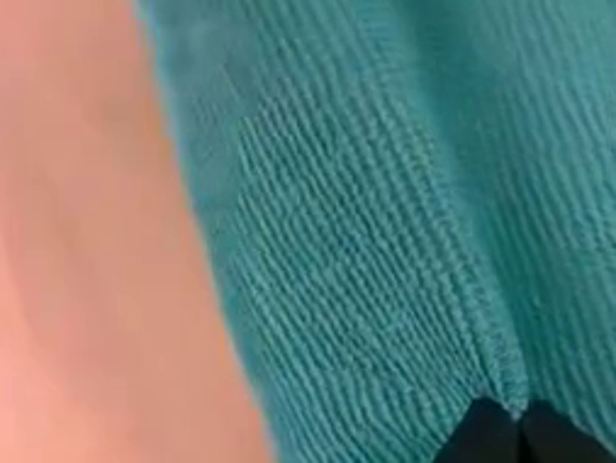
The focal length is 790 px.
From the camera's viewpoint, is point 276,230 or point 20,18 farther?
point 20,18

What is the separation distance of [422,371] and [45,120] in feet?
0.33

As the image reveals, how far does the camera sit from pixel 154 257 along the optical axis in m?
0.16

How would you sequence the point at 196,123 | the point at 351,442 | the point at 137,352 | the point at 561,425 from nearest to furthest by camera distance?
1. the point at 561,425
2. the point at 351,442
3. the point at 196,123
4. the point at 137,352

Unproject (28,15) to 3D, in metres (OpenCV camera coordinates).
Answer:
(-0.056, -0.043, 0.178)

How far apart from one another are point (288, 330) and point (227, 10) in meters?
0.05

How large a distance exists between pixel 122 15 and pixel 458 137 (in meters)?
0.08

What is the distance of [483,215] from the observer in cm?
11.5

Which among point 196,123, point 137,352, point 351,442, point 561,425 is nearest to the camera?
point 561,425

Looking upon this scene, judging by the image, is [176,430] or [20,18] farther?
[20,18]

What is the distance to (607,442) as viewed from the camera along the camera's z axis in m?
0.10

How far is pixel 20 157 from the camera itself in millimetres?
174

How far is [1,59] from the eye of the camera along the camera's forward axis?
17.9 centimetres

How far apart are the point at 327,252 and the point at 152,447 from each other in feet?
0.20

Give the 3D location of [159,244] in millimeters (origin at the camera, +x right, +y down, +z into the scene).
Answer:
(-27, 3, 159)

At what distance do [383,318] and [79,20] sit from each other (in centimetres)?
9.8

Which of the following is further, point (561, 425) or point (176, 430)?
point (176, 430)

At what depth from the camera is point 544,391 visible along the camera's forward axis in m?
0.11

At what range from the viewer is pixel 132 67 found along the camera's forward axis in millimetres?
167

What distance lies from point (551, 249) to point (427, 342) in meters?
0.02

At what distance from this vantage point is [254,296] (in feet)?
0.41

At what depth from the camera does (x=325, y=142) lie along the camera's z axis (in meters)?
0.12

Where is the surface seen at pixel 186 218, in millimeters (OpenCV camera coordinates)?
(-22, -2, 158)
